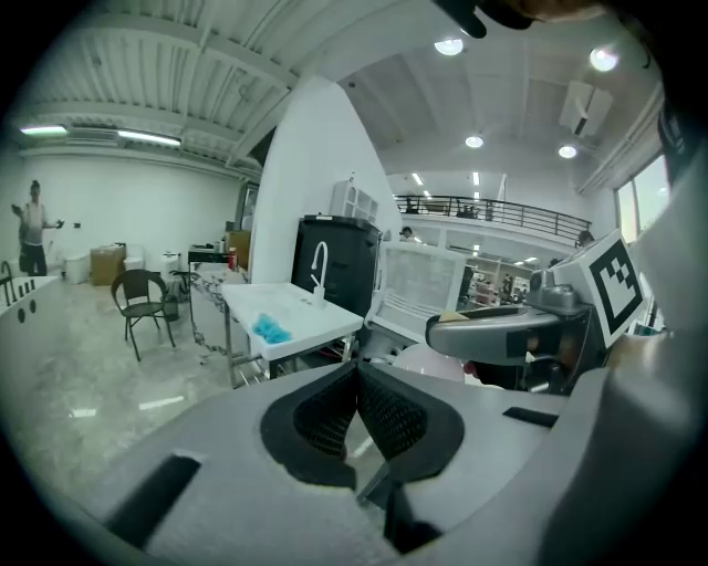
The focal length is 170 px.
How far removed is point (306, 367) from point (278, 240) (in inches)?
36.84

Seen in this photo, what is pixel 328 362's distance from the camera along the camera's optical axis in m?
1.154

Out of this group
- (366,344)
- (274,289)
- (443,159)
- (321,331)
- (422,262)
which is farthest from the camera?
(443,159)

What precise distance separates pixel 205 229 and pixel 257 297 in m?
3.984

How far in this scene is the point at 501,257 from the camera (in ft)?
14.967

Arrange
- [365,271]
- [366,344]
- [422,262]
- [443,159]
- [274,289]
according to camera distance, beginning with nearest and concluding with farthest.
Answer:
[422,262] → [274,289] → [365,271] → [366,344] → [443,159]

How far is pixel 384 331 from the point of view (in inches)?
36.87

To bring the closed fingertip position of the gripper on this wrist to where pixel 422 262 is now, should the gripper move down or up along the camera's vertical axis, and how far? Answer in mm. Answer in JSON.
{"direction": "up", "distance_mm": 145}

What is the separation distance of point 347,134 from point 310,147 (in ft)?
5.852

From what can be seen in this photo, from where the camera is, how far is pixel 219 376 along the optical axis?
102.4cm

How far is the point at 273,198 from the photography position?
3.476 ft

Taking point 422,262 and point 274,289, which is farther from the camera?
point 274,289

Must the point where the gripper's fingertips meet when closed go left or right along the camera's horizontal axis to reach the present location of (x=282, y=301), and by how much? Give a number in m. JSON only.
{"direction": "left", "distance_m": 0.399}

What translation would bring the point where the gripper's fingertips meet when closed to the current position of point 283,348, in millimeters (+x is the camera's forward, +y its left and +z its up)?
(368, 227, -157)

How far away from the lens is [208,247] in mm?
2024

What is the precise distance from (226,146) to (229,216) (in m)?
1.699

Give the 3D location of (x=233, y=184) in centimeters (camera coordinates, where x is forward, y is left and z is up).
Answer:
(334.1, 302.5, 244.8)

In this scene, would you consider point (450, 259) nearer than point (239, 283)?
Yes

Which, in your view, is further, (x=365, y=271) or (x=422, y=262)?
(x=365, y=271)

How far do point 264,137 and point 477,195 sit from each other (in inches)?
263.78

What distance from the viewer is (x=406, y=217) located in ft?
19.513

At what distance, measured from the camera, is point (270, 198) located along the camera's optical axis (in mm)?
1045

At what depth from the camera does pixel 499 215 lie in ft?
14.458

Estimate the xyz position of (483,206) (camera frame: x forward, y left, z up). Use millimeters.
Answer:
(4695, -4497, 2609)

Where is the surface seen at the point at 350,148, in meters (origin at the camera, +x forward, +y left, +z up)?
(2.442, 0.072, 2.277)

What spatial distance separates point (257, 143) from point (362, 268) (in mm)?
2886

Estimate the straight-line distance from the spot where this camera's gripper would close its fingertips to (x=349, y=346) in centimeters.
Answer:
75.9
